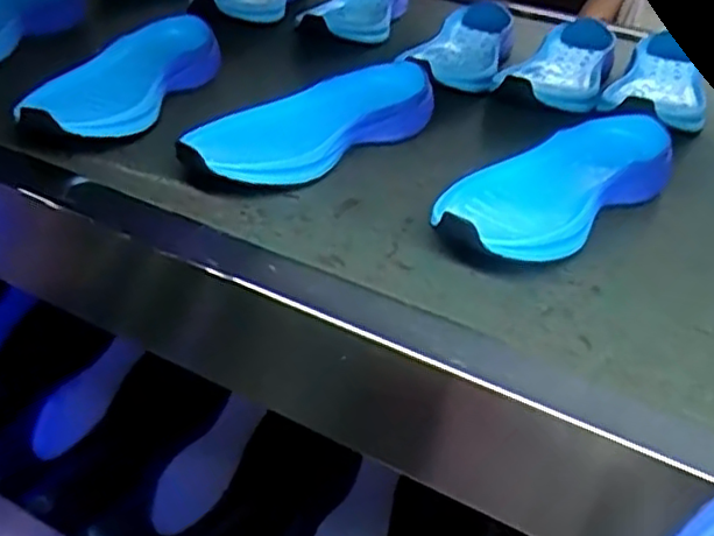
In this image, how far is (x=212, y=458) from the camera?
0.891m

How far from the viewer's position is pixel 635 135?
595 millimetres

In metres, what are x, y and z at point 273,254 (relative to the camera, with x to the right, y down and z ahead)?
(-0.054, -0.009, 0.478)

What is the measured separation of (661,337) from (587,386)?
0.077m

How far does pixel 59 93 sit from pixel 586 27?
24.18 inches

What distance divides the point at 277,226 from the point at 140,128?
0.179 metres

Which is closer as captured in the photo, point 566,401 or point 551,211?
point 566,401

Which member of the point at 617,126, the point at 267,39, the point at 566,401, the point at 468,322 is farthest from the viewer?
the point at 267,39

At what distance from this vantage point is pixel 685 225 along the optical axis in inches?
22.40

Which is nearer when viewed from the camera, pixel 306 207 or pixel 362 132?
pixel 306 207

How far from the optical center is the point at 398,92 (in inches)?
25.40

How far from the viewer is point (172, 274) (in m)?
0.887

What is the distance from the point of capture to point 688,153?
0.694 m

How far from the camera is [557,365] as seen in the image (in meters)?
0.411

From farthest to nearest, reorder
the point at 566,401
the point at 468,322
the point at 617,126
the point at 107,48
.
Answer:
the point at 107,48, the point at 617,126, the point at 468,322, the point at 566,401

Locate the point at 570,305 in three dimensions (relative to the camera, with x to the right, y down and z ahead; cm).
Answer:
(13.3, 2.4, 46.3)

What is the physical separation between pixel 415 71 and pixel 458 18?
0.275 metres

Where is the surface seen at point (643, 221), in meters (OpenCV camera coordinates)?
(0.219, -0.035, 0.565)

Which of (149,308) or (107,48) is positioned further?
(149,308)

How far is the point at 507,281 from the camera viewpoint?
1.579 ft

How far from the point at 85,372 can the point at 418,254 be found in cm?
62.8

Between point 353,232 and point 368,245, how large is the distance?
0.019 metres

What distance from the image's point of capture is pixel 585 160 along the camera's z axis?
59.3 centimetres
